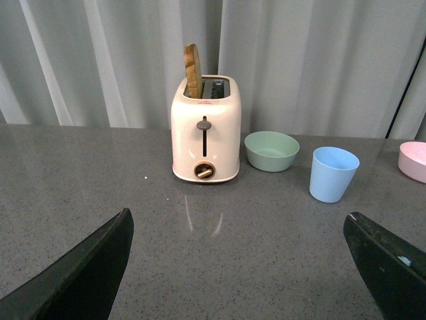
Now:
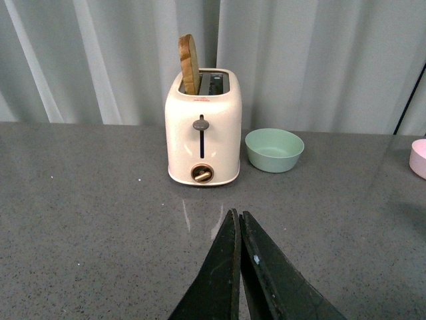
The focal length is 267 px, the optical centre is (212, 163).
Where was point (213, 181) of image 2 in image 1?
[214, 178]
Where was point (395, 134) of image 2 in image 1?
[386, 138]
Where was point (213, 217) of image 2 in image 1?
[214, 211]
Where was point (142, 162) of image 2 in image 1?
[147, 161]
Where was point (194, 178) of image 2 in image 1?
[196, 175]
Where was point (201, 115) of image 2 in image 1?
[204, 116]
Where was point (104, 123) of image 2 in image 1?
[111, 125]
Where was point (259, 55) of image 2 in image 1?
[258, 63]
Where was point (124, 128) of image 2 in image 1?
[130, 130]
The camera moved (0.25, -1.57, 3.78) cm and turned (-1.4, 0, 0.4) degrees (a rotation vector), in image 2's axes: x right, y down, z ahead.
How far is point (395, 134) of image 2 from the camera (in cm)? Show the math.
Match in image 1: (386, 138)
Lens distortion: small
With the camera's turn undone = (386, 138) rotated by (1.4, 0, -0.4) degrees = (386, 130)
Parallax in x = 386 - 395 = -9 px, too small to triangulate
Depth ≈ 70.7 cm
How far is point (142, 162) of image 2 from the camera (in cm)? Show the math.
Match in image 1: (147, 161)
Lens distortion: small
With the camera's turn undone = (147, 161) rotated by (1.4, 0, -0.4) degrees = (147, 155)
Parallax in y = 155 - 162 = -7 px, too small to triangulate
Depth ≈ 56.5 cm
